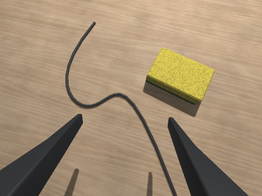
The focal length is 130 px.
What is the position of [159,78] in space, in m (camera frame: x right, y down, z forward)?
(0.046, -0.032, 0.211)

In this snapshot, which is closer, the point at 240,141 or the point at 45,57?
the point at 240,141

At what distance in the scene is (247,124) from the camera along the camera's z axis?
8.46 inches

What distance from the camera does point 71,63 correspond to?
250mm

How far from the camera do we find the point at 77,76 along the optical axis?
0.244 metres

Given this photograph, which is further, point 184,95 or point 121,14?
point 121,14

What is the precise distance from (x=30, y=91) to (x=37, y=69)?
4.4cm

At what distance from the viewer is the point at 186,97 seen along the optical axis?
21.1 centimetres

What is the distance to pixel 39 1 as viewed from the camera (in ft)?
0.968

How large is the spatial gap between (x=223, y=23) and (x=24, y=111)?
416mm

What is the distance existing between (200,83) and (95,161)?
0.671ft

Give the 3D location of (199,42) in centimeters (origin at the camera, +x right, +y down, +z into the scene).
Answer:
(13.5, -10.8, 25.8)

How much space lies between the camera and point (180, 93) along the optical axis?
8.33 inches

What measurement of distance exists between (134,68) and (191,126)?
0.141 meters

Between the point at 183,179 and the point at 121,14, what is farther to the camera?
the point at 121,14

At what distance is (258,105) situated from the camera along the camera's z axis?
223 mm

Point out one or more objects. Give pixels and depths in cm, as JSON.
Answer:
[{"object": "sponge", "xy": [180, 76], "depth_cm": 21.1}]

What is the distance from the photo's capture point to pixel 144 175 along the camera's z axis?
0.651ft
